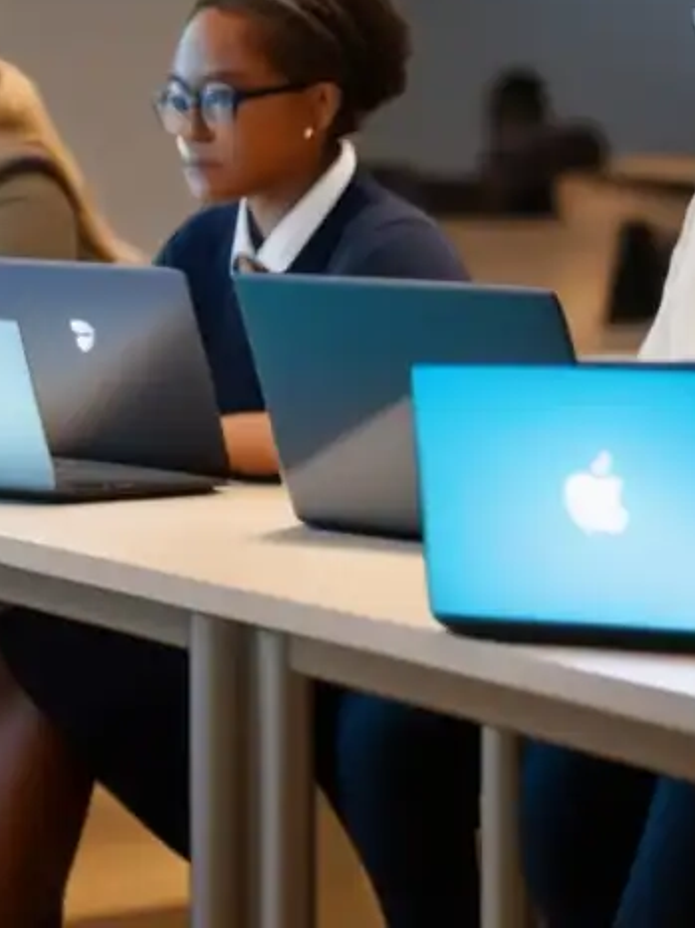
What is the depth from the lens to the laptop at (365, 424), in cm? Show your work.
Edge pixels: (251, 356), (577, 356)
Physical size across the line of sight ≈ 27.2 cm
Size in pixels = 577 - 251 = 326 px
Focal length ≈ 3350 px
Depth = focal length × physical size / size in pixels = 3350 × 27.2 / 326 = 279.5 cm
